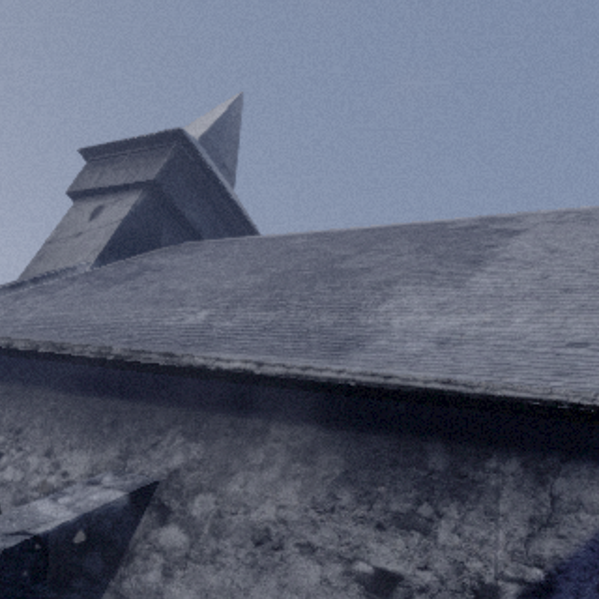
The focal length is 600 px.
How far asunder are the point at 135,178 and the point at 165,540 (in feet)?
41.9

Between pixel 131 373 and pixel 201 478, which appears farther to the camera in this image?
pixel 131 373

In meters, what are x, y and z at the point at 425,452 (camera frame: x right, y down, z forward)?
(0.99, 1.20, 4.58)

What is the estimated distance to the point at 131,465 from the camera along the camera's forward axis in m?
6.14

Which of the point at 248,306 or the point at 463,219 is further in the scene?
the point at 463,219

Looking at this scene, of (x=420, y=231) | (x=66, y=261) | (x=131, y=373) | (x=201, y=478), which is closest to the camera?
(x=201, y=478)

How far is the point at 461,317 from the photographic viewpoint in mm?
6163

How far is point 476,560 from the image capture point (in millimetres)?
3888

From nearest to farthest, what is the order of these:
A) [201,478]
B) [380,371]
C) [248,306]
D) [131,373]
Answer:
[380,371] → [201,478] → [131,373] → [248,306]

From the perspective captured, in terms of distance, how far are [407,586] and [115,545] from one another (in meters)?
2.81

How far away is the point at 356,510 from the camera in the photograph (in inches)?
180

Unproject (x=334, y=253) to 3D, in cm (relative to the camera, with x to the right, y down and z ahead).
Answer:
(64, -80, 1100)

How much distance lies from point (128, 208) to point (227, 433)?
1147 cm

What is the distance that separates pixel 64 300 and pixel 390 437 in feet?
27.5

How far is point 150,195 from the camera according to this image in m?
16.4

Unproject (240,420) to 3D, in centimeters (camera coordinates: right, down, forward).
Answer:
(-57, 119, 577)

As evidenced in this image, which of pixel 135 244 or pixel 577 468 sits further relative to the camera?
pixel 135 244

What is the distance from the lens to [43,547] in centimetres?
485

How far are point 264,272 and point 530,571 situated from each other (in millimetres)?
7485

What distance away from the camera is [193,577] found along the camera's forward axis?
4.92 metres

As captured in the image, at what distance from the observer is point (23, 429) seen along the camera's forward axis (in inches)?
296

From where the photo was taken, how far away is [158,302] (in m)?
9.68

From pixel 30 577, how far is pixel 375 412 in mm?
3094
